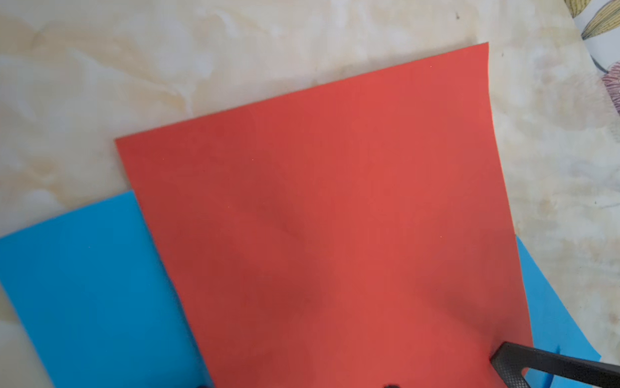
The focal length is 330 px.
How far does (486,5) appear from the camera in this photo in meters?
0.204

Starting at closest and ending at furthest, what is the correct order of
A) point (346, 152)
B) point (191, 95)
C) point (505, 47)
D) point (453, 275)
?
point (191, 95)
point (346, 152)
point (453, 275)
point (505, 47)

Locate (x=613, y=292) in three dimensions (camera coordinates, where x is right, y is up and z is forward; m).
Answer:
(0.298, -0.092, 0.331)

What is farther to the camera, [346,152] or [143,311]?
[346,152]

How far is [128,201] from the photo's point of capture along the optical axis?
0.085m

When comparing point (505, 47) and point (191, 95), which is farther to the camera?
point (505, 47)

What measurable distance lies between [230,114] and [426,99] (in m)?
0.100

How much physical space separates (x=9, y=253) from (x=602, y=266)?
1.370ft

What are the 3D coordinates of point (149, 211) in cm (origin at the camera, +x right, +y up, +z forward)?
(-4.3, -0.5, 8.7)

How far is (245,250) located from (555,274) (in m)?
0.251

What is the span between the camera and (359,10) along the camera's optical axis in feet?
0.459

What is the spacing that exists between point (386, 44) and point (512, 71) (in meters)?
0.119

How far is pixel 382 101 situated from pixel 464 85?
0.065 meters

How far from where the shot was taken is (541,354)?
0.170m

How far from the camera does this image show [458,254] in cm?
17.0

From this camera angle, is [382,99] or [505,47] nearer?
[382,99]

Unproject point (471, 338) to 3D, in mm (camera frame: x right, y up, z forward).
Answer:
(85, -72, 174)

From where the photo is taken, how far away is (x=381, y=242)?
13.8 centimetres

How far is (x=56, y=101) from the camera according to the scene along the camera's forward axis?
7.8cm

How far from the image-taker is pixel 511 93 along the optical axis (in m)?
0.218

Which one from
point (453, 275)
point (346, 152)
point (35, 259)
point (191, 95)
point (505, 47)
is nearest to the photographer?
point (35, 259)

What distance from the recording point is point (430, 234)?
0.518 ft
